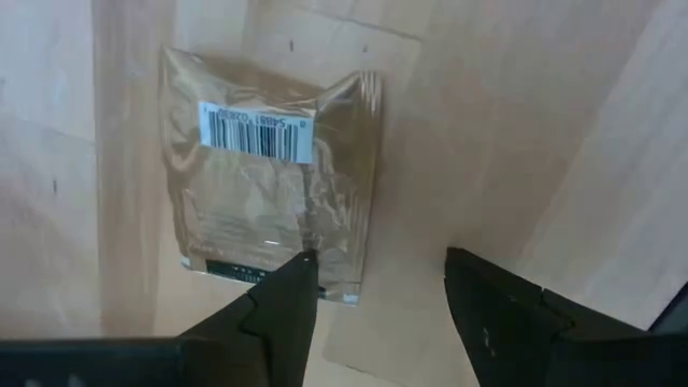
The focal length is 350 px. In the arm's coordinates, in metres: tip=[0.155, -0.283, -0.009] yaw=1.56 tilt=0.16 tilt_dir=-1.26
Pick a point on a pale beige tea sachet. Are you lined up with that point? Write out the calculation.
Pale beige tea sachet: at (269, 172)
Going straight down, the gripper lands at: (379, 257)
Gap right in the image ≈ -0.031 m
Gap up in the image ≈ 0.029 m
Image right, in the arm's axes = (cos(yaw), sin(yaw)) = (cos(1.56), sin(1.56)) = (0.011, 1.000)
Image up, in the arm's axes = (-sin(yaw), cos(yaw)) = (-1.000, 0.011)
Move = gap right × image right + gap up × image up = -0.031 × (0.011, 1.000) + 0.029 × (-1.000, 0.011) = (-0.029, -0.031) m
New position = tip + move = (0.155, -0.283) + (-0.029, -0.031) = (0.126, -0.314) m
Distance to move = √((-0.029)² + (-0.031)²) = 0.042 m
Lined up (within 0.02 m)? 0.042 ≥ 0.02, so no
